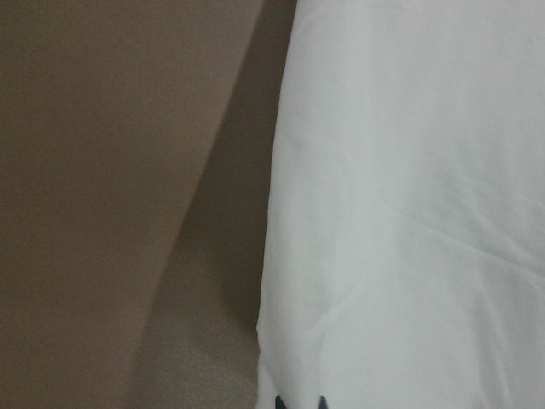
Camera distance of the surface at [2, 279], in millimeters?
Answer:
Maybe 159 millimeters.
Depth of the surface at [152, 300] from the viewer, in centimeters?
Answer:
Depth: 17.9 centimeters.
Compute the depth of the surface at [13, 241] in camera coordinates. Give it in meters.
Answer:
Estimated at 0.160 meters.
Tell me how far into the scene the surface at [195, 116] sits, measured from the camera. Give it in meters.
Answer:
0.179 meters.
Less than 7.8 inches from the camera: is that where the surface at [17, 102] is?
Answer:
yes
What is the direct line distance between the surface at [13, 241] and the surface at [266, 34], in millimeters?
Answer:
That's roughly 142 millimeters.
